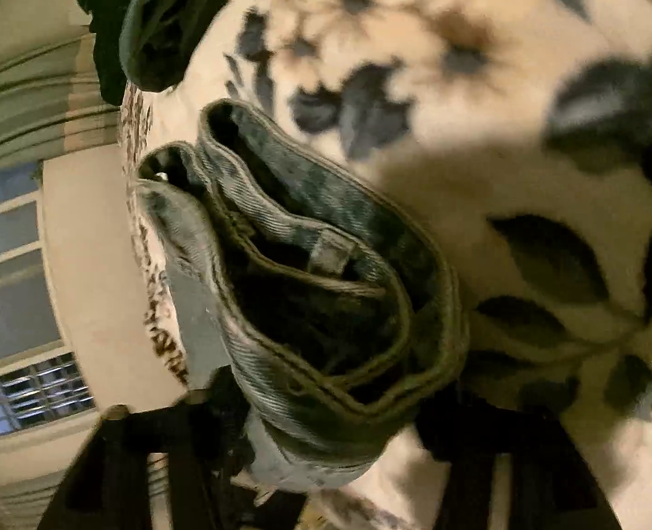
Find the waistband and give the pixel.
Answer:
(331, 305)

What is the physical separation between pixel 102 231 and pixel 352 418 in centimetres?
141.4

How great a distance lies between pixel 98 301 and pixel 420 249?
1.31 meters

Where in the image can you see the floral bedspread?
(516, 176)

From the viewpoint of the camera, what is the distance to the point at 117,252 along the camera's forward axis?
1033 mm

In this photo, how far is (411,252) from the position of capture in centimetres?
7.8

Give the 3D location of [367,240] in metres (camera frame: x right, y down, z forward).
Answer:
(0.013, -0.008, 0.087)

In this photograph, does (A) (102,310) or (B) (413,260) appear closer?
(B) (413,260)

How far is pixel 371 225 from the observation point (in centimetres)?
8.5

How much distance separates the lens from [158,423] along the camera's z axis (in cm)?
6.3

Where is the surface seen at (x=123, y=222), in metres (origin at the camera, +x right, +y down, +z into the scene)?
(-0.947, -0.201, 1.069)

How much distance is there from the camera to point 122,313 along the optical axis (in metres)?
0.98

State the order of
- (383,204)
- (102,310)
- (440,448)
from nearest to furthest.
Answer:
(440,448), (383,204), (102,310)

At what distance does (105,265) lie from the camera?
98.1cm

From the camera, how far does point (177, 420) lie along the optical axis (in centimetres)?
6.5

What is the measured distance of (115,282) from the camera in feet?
3.27

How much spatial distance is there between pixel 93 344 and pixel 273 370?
1250 millimetres

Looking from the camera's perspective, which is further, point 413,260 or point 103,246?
point 103,246

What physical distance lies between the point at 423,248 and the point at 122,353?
1.28 metres
